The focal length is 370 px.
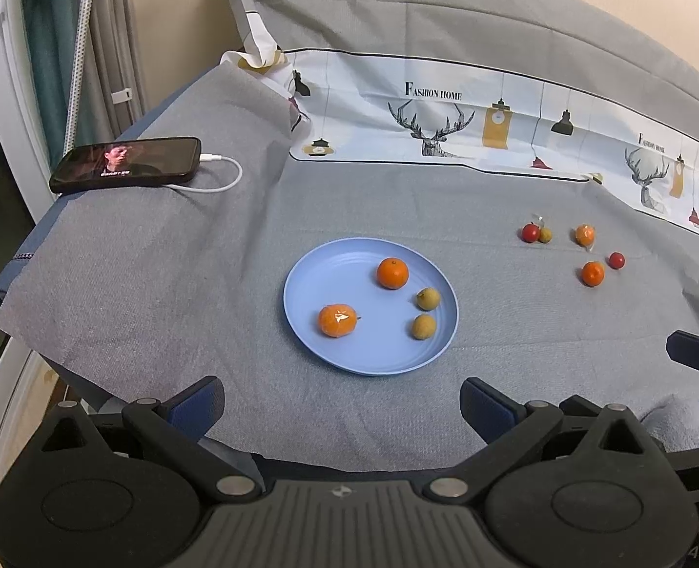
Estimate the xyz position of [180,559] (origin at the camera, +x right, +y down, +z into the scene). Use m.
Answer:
(-0.025, 0.040, 0.037)

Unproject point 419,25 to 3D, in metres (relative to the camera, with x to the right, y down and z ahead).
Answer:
(0.142, -0.522, 0.586)

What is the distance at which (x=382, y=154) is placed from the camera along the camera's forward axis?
0.684 meters

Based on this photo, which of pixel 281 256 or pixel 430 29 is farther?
pixel 430 29

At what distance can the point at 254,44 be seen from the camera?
484 millimetres

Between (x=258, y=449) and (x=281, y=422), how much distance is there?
0.150 feet

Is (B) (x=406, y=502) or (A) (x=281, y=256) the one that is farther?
(A) (x=281, y=256)

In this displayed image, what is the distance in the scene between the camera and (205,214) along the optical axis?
1.117 feet

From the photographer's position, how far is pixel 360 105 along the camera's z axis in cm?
68.8

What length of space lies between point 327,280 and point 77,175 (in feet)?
1.017

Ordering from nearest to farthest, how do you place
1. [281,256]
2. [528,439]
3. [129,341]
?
[528,439]
[129,341]
[281,256]

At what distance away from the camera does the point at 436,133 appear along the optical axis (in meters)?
0.731

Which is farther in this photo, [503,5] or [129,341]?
[503,5]

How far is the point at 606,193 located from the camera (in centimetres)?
63.0

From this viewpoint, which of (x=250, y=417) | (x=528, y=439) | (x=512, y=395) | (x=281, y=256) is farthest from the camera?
(x=281, y=256)

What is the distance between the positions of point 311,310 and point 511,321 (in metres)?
0.253

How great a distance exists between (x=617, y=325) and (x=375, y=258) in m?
0.383

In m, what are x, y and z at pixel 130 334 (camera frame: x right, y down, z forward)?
(-0.158, 0.036, 0.226)

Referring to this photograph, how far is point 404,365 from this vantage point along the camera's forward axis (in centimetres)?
36.9

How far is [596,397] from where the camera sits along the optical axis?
1.172 ft

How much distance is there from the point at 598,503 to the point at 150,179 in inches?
14.42

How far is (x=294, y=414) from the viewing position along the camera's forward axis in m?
0.328

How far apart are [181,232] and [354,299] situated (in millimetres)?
210
